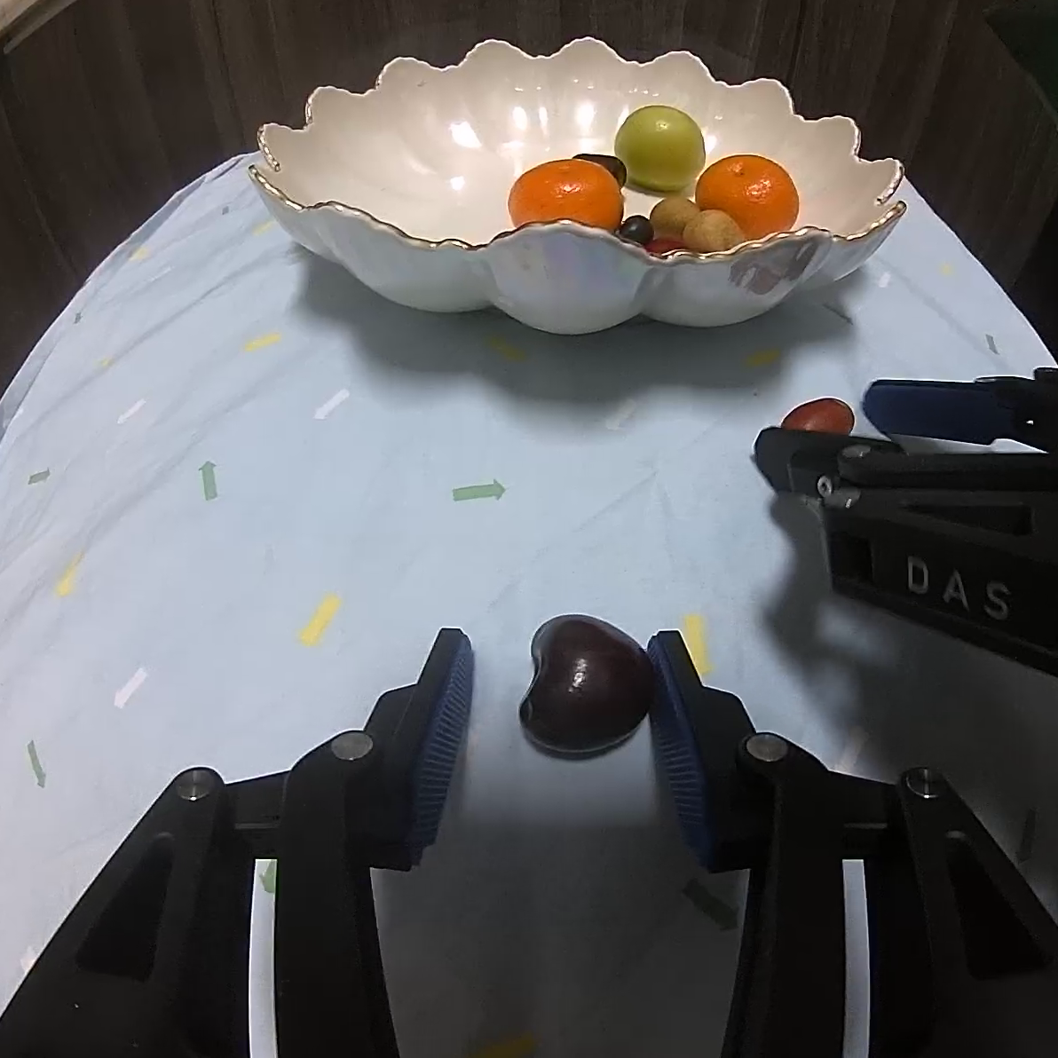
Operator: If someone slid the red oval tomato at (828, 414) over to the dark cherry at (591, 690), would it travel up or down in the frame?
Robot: Down.
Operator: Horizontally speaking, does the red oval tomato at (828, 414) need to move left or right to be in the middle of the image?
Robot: Left.
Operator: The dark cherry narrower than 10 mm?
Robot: No.
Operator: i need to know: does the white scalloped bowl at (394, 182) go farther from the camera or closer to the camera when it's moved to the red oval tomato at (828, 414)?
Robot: Closer.
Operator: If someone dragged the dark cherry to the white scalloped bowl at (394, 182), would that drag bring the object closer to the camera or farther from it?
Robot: Farther.
